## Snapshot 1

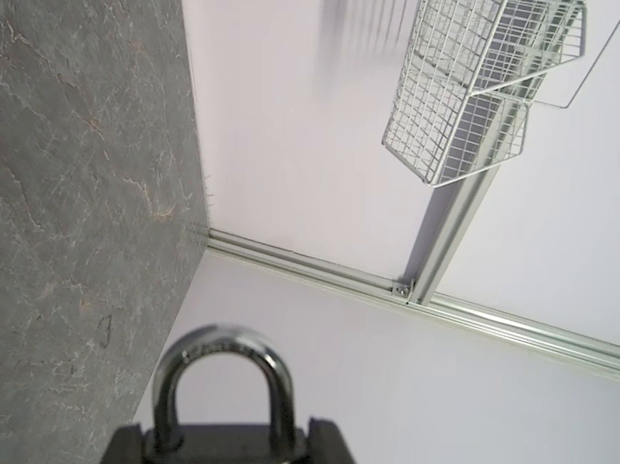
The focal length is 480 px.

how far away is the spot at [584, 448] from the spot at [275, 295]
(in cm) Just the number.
50.5
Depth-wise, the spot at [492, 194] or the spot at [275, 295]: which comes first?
spot at [492, 194]
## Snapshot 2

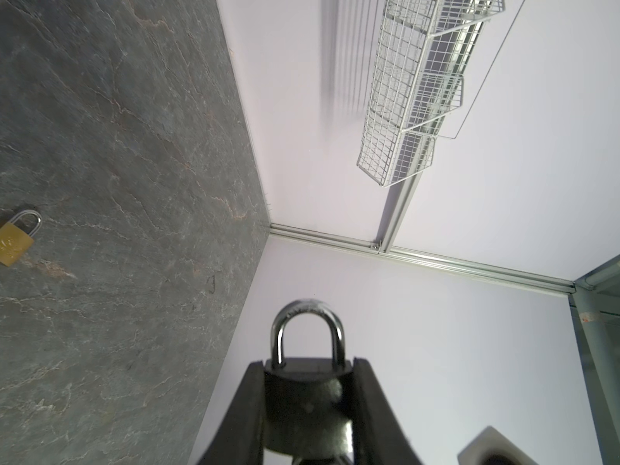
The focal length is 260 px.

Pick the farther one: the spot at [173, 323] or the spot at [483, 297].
spot at [483, 297]
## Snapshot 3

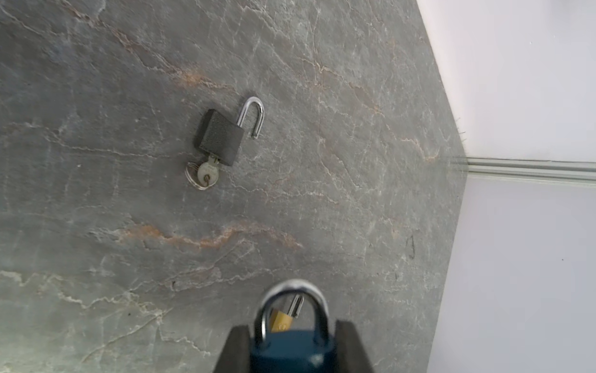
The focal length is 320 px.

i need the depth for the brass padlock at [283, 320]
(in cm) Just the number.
30.0
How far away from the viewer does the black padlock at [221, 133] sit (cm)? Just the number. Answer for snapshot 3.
22.6
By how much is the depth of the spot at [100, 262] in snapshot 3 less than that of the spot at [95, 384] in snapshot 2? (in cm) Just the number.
11.4
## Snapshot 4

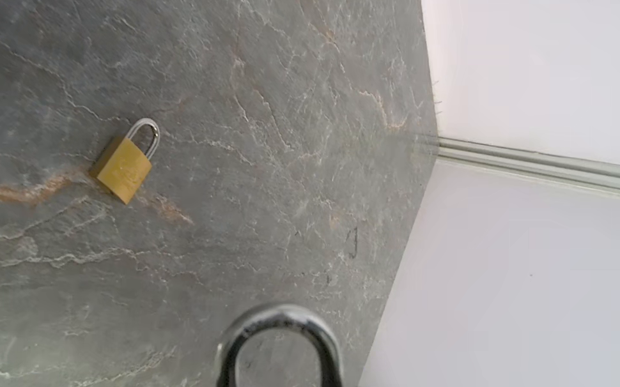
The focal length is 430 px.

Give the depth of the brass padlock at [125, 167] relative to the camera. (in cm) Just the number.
20.9
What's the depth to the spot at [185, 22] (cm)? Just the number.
23.5
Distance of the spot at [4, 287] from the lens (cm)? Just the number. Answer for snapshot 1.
33.6
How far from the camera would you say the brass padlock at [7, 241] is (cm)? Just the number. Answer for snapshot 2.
19.0
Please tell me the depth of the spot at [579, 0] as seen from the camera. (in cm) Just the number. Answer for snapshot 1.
46.3
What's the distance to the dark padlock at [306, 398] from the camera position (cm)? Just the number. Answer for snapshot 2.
7.6
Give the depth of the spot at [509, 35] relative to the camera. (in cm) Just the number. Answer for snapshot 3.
53.3
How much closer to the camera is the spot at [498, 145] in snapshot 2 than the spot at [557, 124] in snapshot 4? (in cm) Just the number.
22.3
